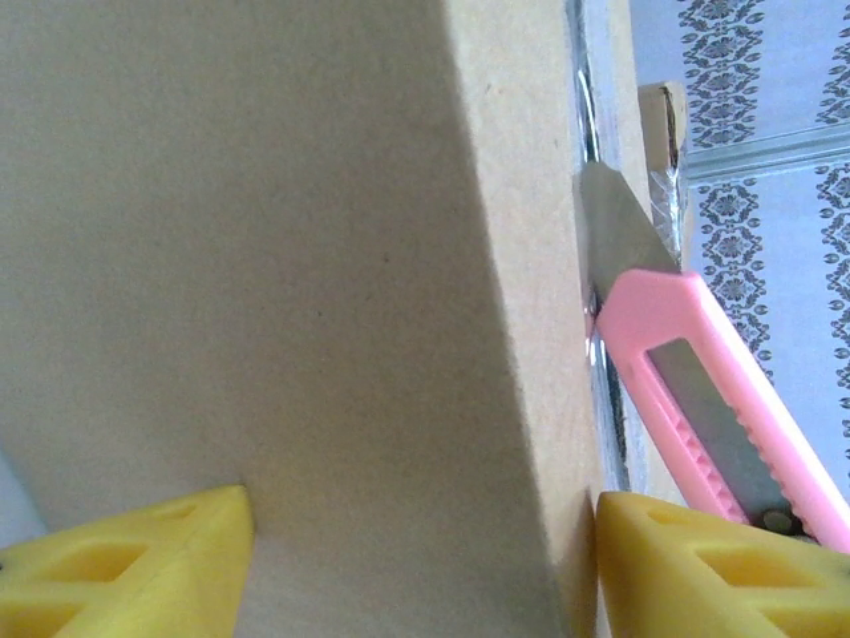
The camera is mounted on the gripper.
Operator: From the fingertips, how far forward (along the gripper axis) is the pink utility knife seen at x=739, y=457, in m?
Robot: Approx. 0.015m.
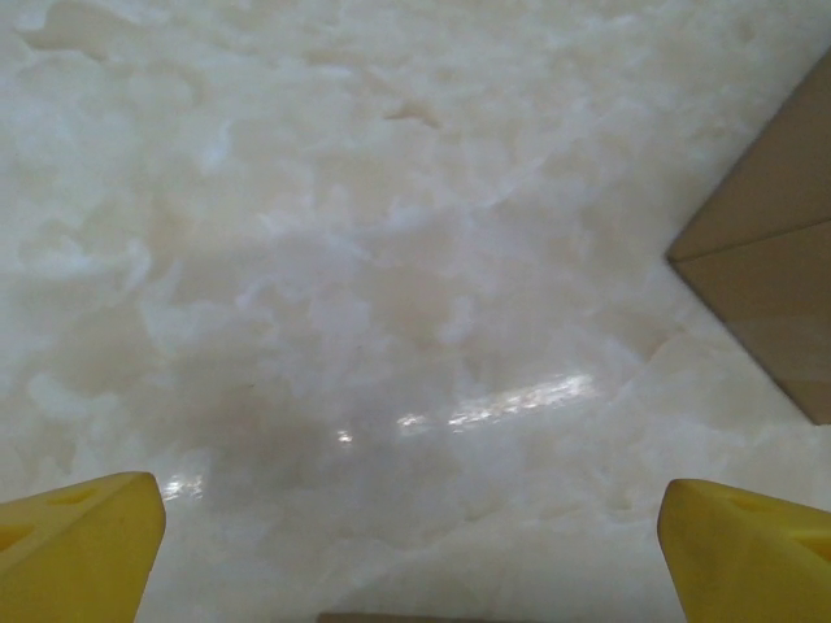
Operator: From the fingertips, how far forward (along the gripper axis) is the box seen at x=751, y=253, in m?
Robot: Approx. 0.151m.
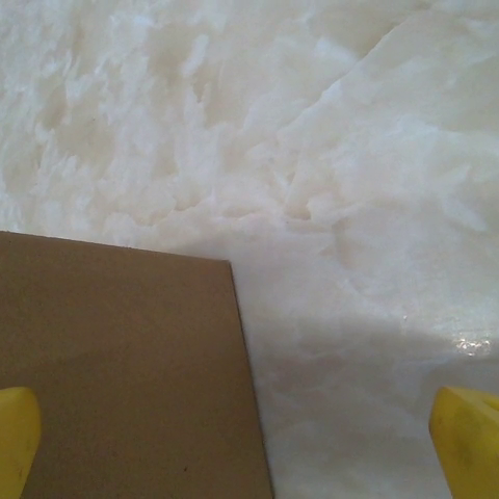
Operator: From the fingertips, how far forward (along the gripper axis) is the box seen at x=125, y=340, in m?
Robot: Approx. 0.047m.
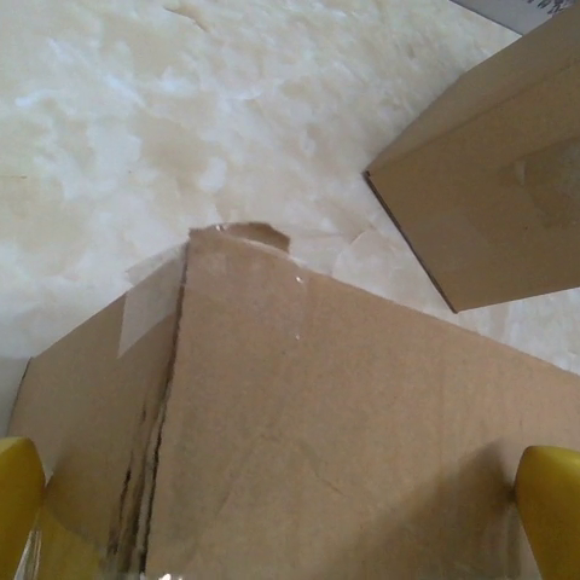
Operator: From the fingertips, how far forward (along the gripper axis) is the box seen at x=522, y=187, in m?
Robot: Approx. 0.211m.
